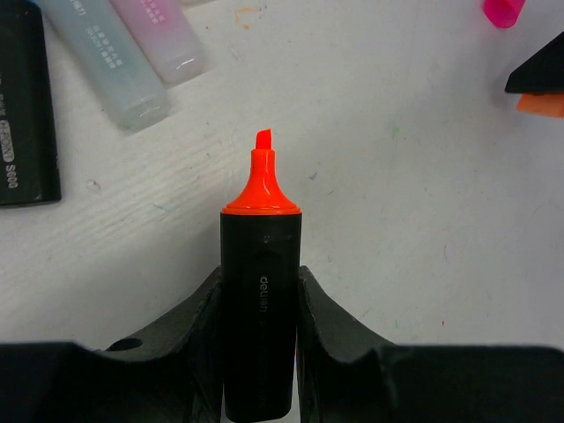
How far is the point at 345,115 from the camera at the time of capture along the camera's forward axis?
18.7 centimetres

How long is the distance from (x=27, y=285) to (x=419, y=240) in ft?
0.615

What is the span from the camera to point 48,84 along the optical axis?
0.420 ft

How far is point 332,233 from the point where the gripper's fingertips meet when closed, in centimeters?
4.5

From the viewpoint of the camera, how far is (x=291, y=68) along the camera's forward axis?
177 millimetres

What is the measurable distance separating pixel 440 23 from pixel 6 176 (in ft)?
0.824

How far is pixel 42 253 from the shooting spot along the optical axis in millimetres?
127

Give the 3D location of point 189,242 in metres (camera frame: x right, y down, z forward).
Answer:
(-0.043, 0.012, 0.148)

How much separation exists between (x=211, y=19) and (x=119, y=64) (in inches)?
2.16

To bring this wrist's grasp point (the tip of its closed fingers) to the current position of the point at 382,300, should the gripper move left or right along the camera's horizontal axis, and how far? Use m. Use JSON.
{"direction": "right", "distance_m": 0.059}

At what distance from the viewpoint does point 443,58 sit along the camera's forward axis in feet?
0.727

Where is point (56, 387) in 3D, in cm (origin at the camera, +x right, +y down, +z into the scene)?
(-2.2, 1.7, 3.3)

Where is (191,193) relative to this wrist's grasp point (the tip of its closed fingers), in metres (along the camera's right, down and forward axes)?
(-0.034, -0.034, 0.003)

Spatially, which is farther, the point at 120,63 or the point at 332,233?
the point at 332,233

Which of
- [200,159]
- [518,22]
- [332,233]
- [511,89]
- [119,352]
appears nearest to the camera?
[119,352]

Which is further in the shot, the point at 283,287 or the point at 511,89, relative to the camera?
the point at 511,89

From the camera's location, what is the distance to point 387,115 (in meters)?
0.198

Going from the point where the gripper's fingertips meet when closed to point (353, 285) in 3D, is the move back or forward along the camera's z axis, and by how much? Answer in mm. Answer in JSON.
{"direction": "forward", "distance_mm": 30}

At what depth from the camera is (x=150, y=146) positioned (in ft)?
0.479

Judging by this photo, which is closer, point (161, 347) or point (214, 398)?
point (161, 347)

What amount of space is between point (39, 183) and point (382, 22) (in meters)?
0.197

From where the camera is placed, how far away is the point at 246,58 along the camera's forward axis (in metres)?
0.168

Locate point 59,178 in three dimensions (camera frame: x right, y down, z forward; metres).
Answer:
(-0.086, -0.014, 0.128)

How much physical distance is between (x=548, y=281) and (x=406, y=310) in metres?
0.129

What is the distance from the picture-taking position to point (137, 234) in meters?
0.141

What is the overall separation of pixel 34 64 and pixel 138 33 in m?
0.040

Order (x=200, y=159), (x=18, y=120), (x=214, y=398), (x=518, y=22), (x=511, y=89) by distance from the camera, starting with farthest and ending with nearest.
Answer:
1. (x=518, y=22)
2. (x=511, y=89)
3. (x=200, y=159)
4. (x=18, y=120)
5. (x=214, y=398)
